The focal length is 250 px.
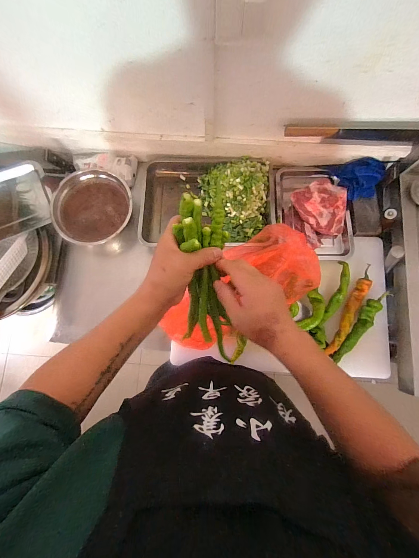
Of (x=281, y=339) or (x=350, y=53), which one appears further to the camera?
(x=350, y=53)

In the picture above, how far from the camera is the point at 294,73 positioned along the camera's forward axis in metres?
0.50

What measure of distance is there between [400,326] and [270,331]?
1.859ft

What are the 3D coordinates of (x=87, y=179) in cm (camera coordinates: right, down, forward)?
(-36.2, -29.3, 73.0)

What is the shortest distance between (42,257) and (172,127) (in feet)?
1.75

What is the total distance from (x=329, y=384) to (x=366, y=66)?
23.44 inches

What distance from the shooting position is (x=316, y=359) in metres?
0.33

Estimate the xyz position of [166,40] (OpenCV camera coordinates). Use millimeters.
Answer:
(-78, -434, 447)

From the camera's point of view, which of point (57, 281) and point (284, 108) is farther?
point (57, 281)

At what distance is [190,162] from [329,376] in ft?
2.37

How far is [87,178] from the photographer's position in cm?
72.6

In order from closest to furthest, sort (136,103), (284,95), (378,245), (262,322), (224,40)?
(262,322) < (224,40) < (284,95) < (136,103) < (378,245)

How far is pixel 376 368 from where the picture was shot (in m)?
0.66

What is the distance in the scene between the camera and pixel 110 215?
0.76 metres

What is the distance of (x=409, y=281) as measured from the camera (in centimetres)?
65.8

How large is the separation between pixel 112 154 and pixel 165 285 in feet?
2.06

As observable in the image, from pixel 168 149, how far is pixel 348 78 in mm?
474

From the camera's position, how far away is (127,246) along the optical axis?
79.8 cm

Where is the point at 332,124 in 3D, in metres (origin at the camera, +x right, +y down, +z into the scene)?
(0.307, -0.388, 0.618)

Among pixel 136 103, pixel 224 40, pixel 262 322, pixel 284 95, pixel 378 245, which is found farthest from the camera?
pixel 378 245

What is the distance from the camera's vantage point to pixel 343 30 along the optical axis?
421 millimetres

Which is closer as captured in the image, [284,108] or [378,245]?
[284,108]

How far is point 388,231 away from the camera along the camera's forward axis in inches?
29.39
